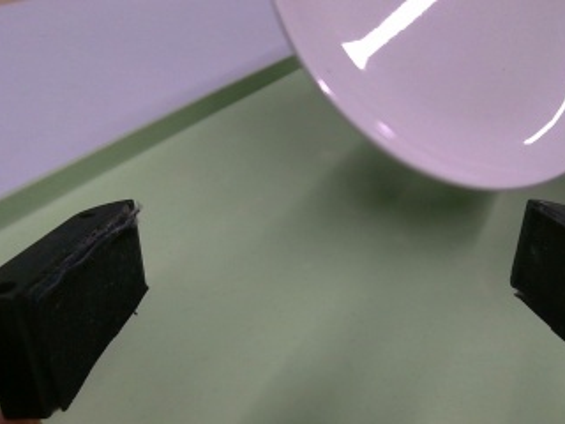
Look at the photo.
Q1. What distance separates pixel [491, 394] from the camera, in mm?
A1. It's about 157 millimeters away.

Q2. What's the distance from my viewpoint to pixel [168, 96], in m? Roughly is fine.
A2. 0.28 meters from the camera.

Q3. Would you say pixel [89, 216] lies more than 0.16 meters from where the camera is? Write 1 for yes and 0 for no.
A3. 0

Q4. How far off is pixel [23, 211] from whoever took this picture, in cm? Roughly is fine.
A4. 19 centimeters.

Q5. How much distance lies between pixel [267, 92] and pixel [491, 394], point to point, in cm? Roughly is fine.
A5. My estimate is 24 centimeters.

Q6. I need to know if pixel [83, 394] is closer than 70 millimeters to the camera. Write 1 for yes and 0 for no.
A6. 0

